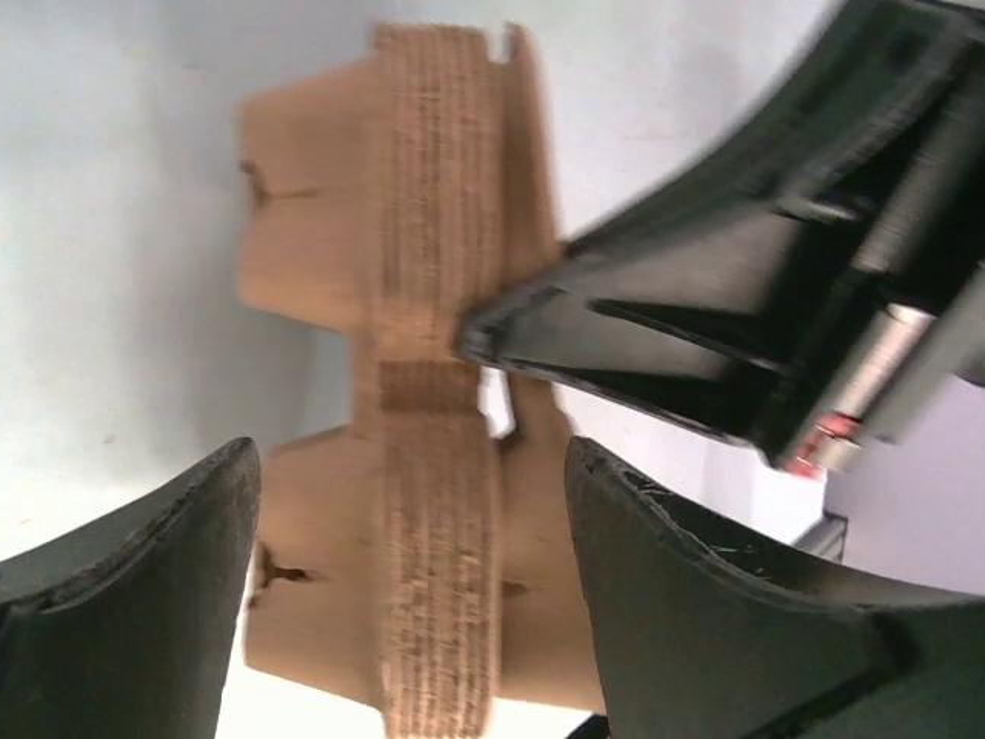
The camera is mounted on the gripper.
<question>Please report the distance between the lens and the brown pulp cup carrier. (in centimetres) Number only.</question>
<answer>16.6</answer>
